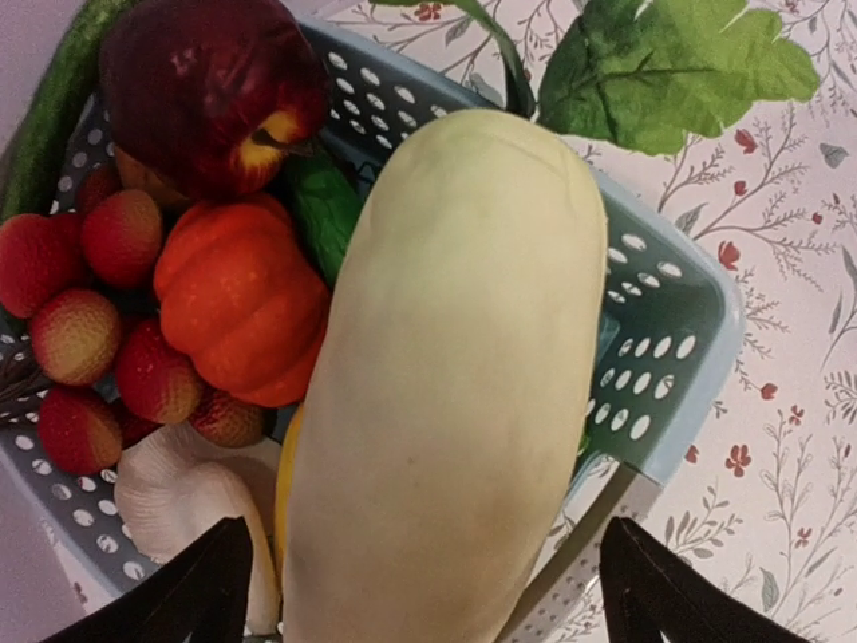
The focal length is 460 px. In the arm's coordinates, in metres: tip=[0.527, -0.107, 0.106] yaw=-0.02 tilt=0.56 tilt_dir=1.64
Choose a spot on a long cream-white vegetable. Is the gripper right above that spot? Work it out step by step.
Long cream-white vegetable: at (445, 409)
Where the gripper would land: (425, 546)
Error right in the image ≈ 0.004 m
Error up in the image ≈ 0.032 m
Image right, in the arm's axes = (cos(yaw), sin(yaw)) = (cos(-0.02), sin(-0.02)) = (1.000, -0.020)
Image up, in the arm's axes = (-sin(yaw), cos(yaw)) = (0.020, 1.000)
Move = error right × image right + error up × image up = 0.004 × (1.000, -0.020) + 0.032 × (0.020, 1.000) = (0.005, 0.032) m
Goal = tip + move = (0.527, -0.107) + (0.005, 0.032) = (0.532, -0.075) m
Length of the move = √(0.005² + 0.032²) = 0.032 m
Lined up (within 0.02 m)? 0.032 ≥ 0.02, so no
